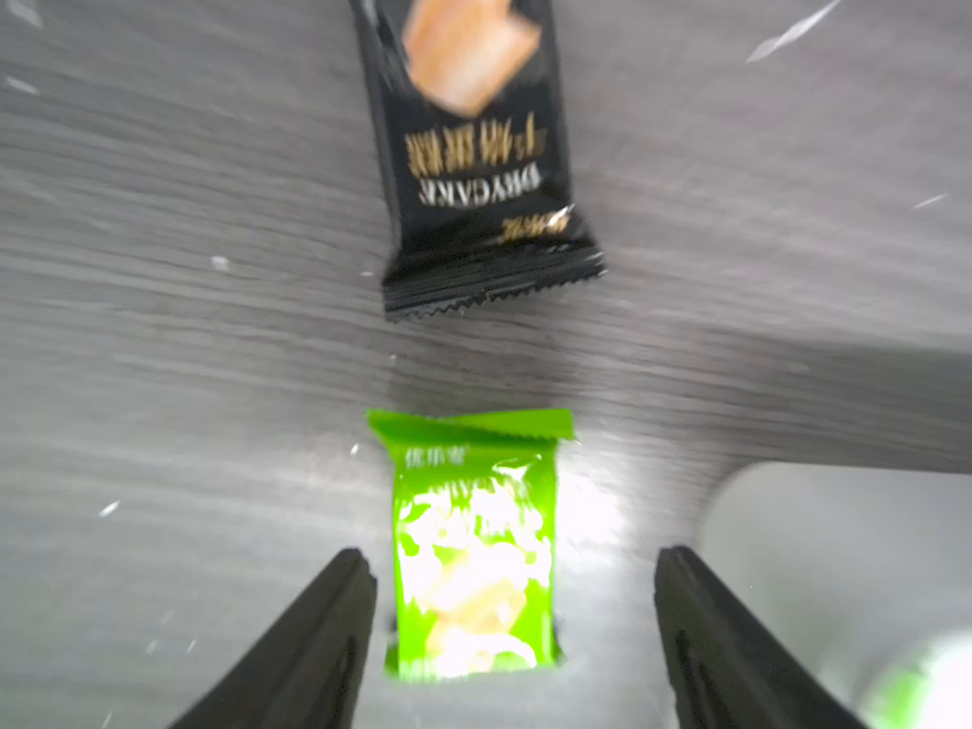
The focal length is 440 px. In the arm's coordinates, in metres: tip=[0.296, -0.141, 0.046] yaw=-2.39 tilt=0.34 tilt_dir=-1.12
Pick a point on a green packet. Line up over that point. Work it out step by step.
Green packet: pixel (475, 547)
Going straight down, the gripper lands at: (491, 515)
Error right in the picture ≈ -0.004 m
Error up in the picture ≈ -0.009 m
Picture right, in the arm's axes = (cos(yaw), sin(yaw)) = (cos(-2.39), sin(-2.39)) = (-0.731, -0.683)
Picture up, in the arm's axes = (-sin(yaw), cos(yaw)) = (0.683, -0.731)
Move = error right × picture right + error up × picture up = -0.004 × (-0.731, -0.683) + (-0.009) × (0.683, -0.731) = (-0.003, 0.009) m
Goal = tip + move = (0.296, -0.141) + (-0.003, 0.009) = (0.293, -0.132) m
Distance to move = √((-0.003)² + 0.009²) = 0.009 m
Lined up already (within 0.02 m)? 0.009 < 0.02, so yes
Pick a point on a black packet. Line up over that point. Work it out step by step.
Black packet: pixel (472, 128)
Going straight down, the gripper lands at: (491, 515)
Error right in the picture ≈ -0.004 m
Error up in the picture ≈ 0.091 m
Picture right, in the arm's axes = (cos(yaw), sin(yaw)) = (cos(-2.39), sin(-2.39)) = (-0.731, -0.683)
Picture up, in the arm's axes = (-sin(yaw), cos(yaw)) = (0.683, -0.731)
Move = error right × picture right + error up × picture up = -0.004 × (-0.731, -0.683) + 0.091 × (0.683, -0.731) = (0.065, -0.064) m
Goal = tip + move = (0.296, -0.141) + (0.065, -0.064) = (0.361, -0.205) m
Distance to move = √(0.065² + (-0.064)²) = 0.091 m
Lined up already (within 0.02 m)? 0.091 ≥ 0.02, so no
